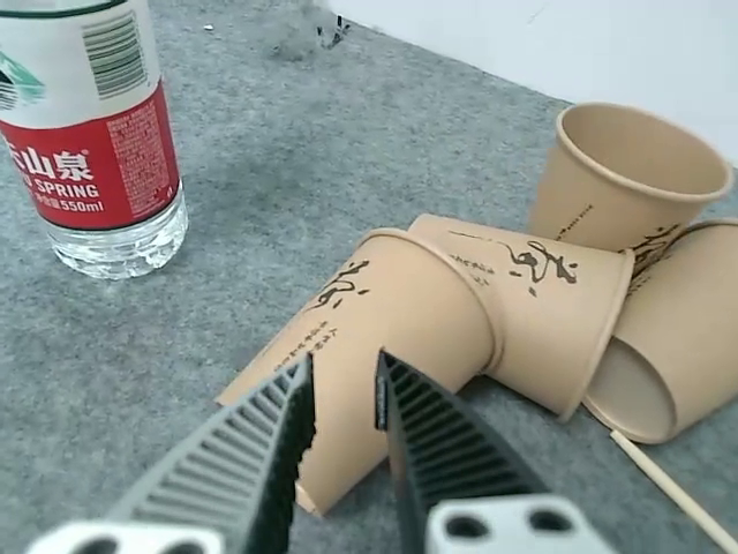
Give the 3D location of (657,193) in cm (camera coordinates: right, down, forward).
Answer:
(10.5, -3.1, 18.9)

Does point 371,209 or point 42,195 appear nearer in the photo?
point 42,195

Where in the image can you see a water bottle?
(99, 139)

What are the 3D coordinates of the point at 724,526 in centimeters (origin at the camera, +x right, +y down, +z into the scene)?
(13.1, 9.1, 18.8)

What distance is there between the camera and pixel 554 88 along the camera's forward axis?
464 mm

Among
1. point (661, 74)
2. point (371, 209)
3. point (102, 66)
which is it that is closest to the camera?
point (102, 66)

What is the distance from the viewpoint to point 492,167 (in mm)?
313

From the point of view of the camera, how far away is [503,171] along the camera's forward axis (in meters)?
0.311

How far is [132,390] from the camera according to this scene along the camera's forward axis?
19.6cm

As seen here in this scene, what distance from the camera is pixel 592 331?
0.181 meters

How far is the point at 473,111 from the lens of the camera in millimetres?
356

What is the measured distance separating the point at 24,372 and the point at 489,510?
19.1 centimetres

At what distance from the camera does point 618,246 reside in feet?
0.691

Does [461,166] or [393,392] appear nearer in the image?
[393,392]

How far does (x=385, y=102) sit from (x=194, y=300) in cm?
19.7

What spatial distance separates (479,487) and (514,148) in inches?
11.07

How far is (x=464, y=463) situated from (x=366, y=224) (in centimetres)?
18.8

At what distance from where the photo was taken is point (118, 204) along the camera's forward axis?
20.1 centimetres
